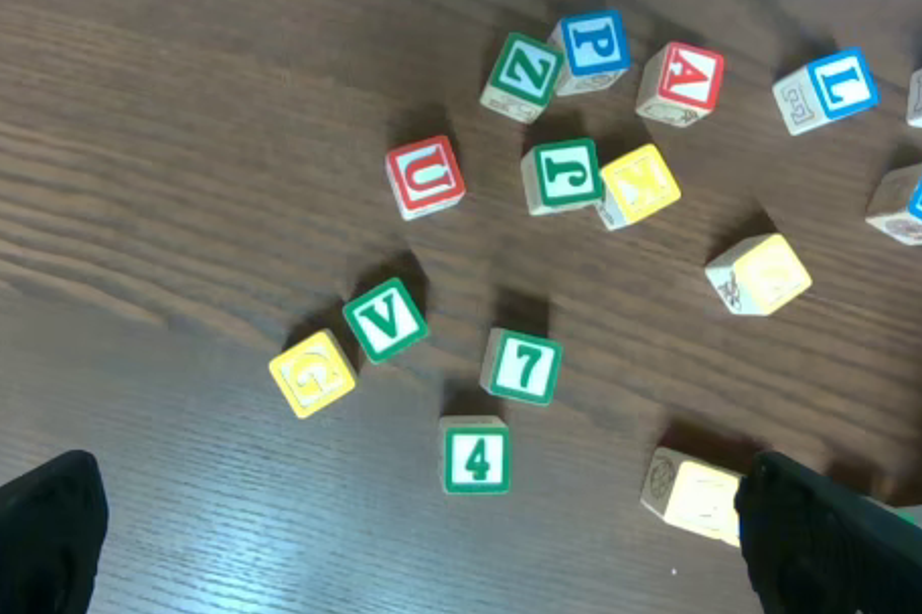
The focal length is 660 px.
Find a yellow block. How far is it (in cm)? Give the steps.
Position in the image: (311, 369)
Opposite edges: (282, 392), (343, 356)
Size in pixels = sqrt((343 - 282)^2 + (392 - 356)^2) = 71 px
True size ≈ 3.2 cm
Distance = focal length * true size / size in pixels = 660 * 3.2 / 71 = 29.7 cm
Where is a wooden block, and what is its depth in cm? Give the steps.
Position in the image: (827, 92)
Opposite edges: (814, 63), (836, 120)
Size in pixels = sqrt((836 - 814)^2 + (120 - 63)^2) = 61 px
True size ≈ 3.0 cm
Distance = focal length * true size / size in pixels = 660 * 3.0 / 61 = 32.5 cm
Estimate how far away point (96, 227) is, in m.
0.329
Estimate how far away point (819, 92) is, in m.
0.322
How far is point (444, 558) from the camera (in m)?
0.327
